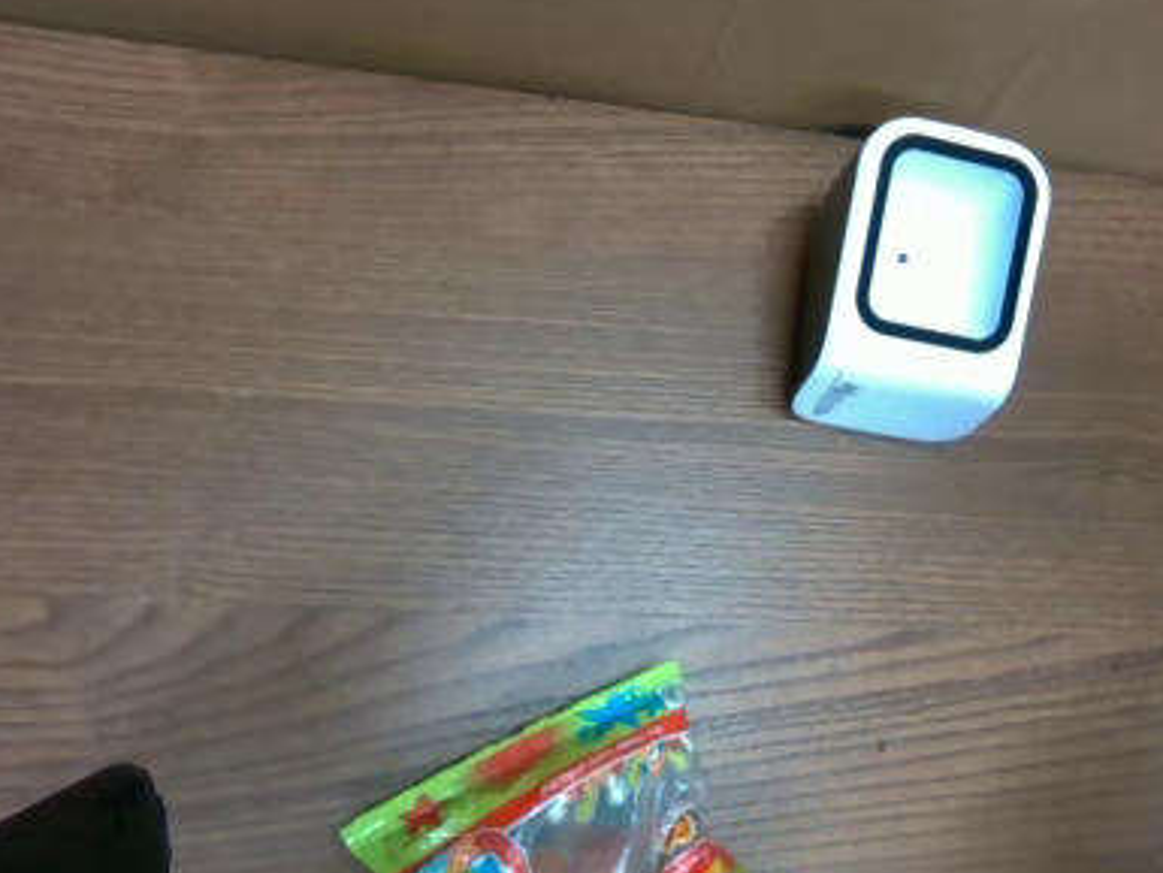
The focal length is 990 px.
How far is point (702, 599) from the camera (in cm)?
43.6
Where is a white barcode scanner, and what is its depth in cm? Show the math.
Location: (928, 228)
Endpoints: (888, 436), (950, 125)
Span in the image = sqrt((950 - 888)^2 + (436 - 125)^2) = 317 px
True span ≈ 13.9 cm
Distance from the camera = focal length * true span / span in the image = 990 * 13.9 / 317 = 43.4 cm
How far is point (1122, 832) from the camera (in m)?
0.451
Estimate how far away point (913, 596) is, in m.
0.458
